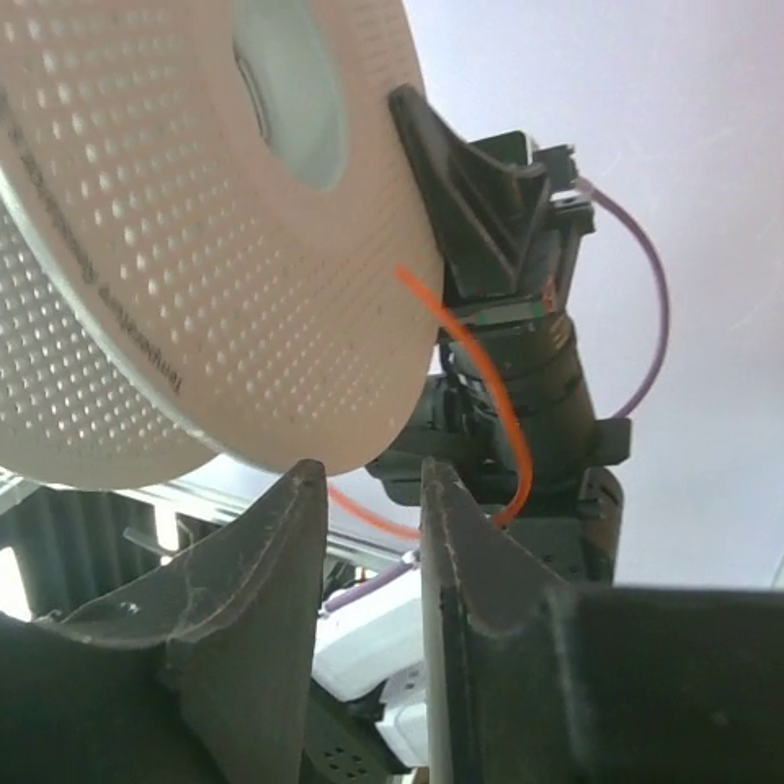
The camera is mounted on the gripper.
Current distance from fingertips to the white spool @ x=221, y=237?
Answer:
0.057 meters
